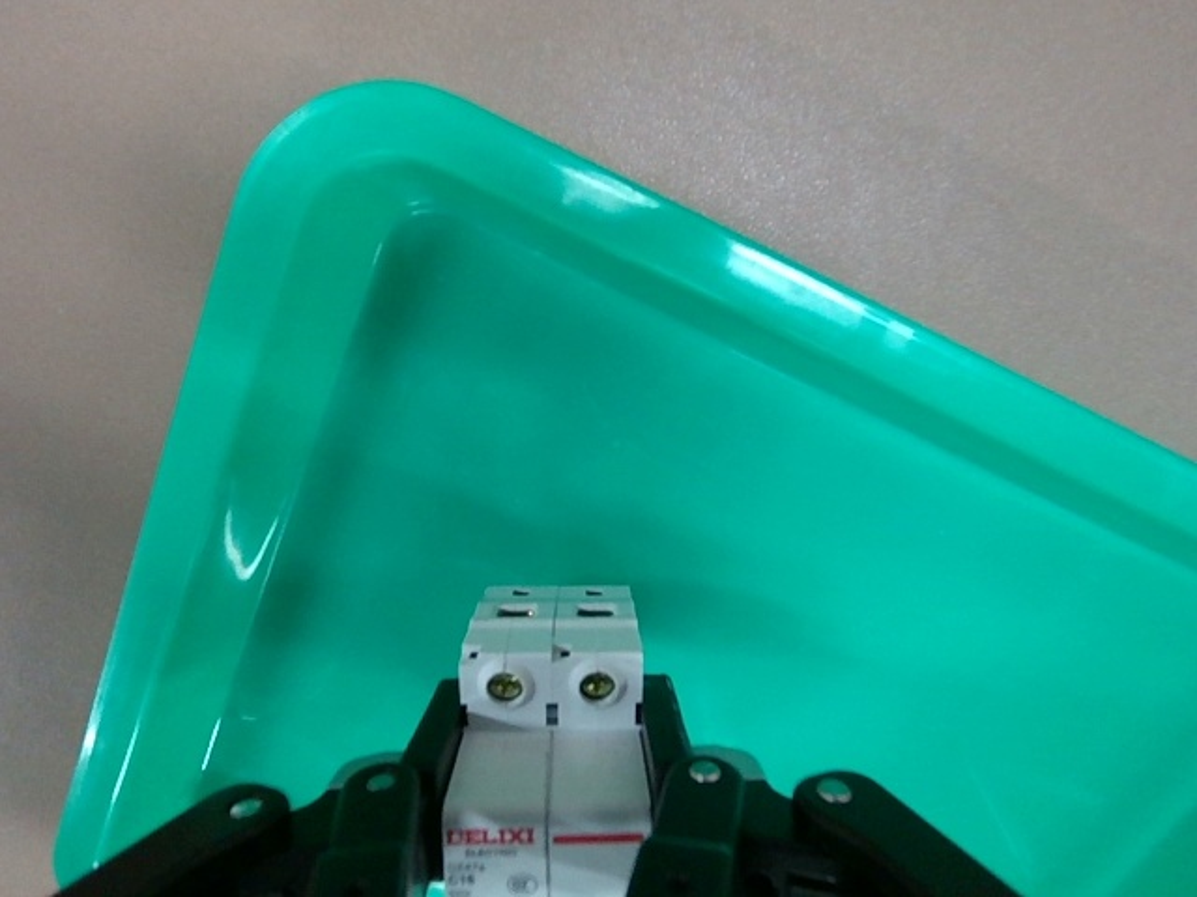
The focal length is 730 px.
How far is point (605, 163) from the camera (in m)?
0.170
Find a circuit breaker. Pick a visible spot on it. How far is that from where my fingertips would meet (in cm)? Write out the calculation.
Where the fingertips would meet: at (555, 714), depth ≈ 16.4 cm
Circuit breaker: at (552, 750), depth ≈ 13.4 cm
Forward = object depth - fingertip depth = 13.4 - 16.4 = -3.0 cm
Right of the fingertips ≈ 0.1 cm
Down from the fingertips ≈ -0.4 cm
Total distance = sqrt(forward^2 + right^2 + down^2) = sqrt((-3.0)^2 + 0.1^2 + (-0.4)^2) = 3.0 cm
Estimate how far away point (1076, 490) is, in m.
0.178
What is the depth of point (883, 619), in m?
0.203
